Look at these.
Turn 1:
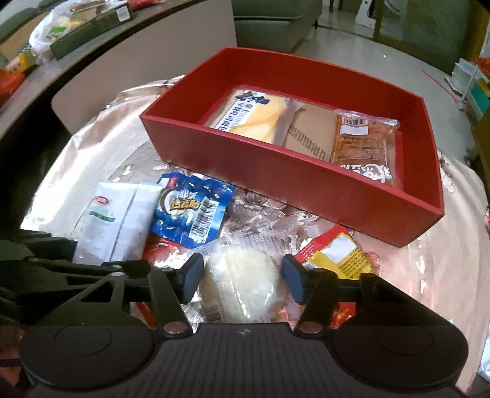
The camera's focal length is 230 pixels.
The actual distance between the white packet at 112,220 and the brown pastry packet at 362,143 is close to 0.26 meters.
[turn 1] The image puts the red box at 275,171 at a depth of 0.18 meters.
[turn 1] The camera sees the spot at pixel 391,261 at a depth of 0.18 meters.
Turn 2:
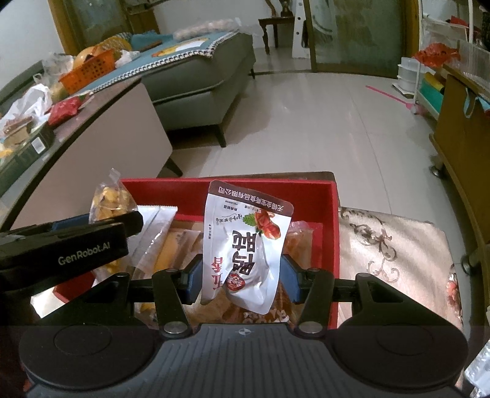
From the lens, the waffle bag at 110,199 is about 0.17 meters away.
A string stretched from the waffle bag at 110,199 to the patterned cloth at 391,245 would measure 0.29 meters.
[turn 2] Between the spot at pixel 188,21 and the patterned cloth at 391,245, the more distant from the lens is the spot at pixel 188,21.
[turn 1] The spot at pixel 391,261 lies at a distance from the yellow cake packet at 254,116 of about 0.21 meters.
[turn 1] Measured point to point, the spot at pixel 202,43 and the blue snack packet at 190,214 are 0.51 meters apart.
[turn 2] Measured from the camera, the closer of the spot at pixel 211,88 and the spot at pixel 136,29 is the spot at pixel 211,88.
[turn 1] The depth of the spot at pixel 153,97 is 0.32 meters.
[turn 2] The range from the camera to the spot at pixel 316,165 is 0.73 meters.
